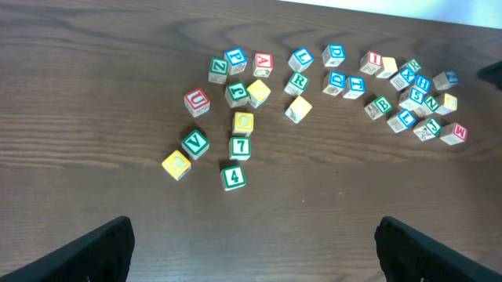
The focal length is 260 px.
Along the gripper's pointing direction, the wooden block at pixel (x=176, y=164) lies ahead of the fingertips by 240 millimetres.
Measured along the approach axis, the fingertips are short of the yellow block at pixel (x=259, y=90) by 349 millimetres.
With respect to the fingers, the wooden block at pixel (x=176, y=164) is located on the left.
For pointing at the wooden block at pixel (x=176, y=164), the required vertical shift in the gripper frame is down.
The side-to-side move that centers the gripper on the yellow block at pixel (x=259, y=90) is 10 millimetres to the right.
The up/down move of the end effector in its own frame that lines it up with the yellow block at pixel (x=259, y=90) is 39 millimetres down.
